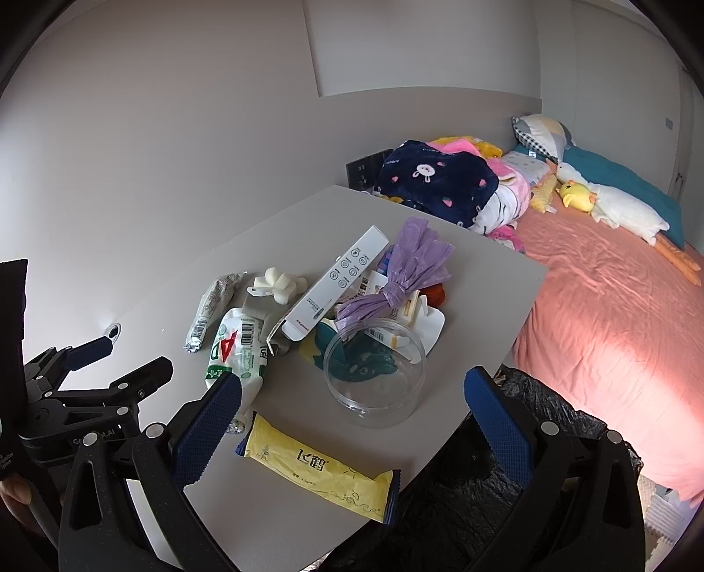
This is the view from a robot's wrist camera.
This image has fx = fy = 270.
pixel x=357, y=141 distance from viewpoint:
575 mm
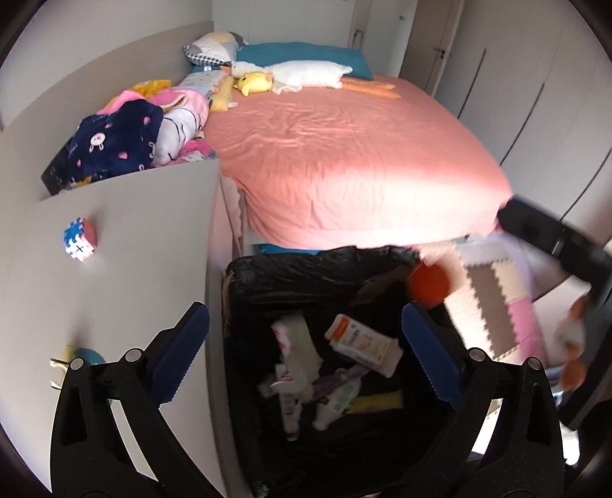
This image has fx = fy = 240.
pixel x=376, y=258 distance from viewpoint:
369 mm
